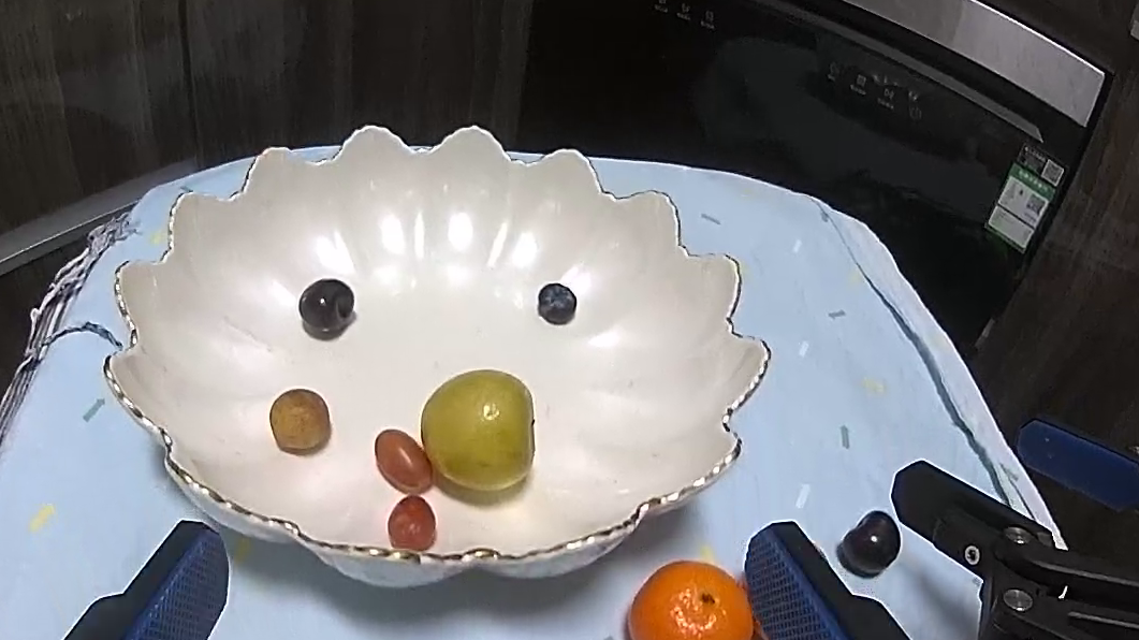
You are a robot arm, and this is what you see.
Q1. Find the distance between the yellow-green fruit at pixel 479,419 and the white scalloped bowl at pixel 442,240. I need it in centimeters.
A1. Close to 16.3 centimeters.

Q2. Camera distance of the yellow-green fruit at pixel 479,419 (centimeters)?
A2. It's roughly 24.5 centimeters from the lens.

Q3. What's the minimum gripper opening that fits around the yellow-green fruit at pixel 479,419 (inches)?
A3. I'd put it at 1.7 inches.

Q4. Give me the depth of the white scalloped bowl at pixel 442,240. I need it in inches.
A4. The depth is 15.0 inches.

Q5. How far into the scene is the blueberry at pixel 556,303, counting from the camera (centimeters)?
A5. 35.0 centimeters from the camera.

